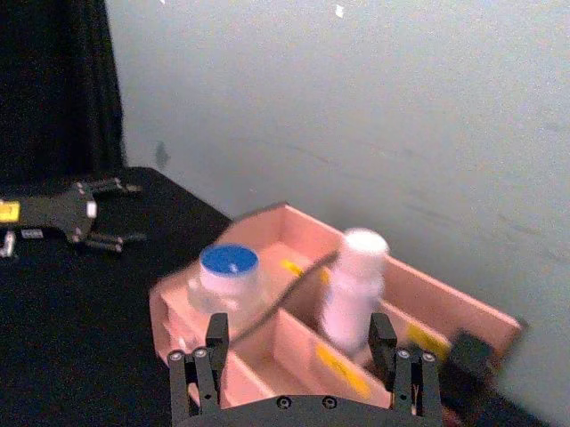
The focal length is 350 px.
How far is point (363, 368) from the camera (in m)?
0.274
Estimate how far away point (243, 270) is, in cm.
30.0
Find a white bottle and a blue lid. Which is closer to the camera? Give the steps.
White bottle: pixel (354, 293), depth: about 26.8 cm
Blue lid: pixel (228, 260), depth: about 31.3 cm
Comparison: 26.8 < 31.3
Answer: white bottle
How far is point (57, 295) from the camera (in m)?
0.450
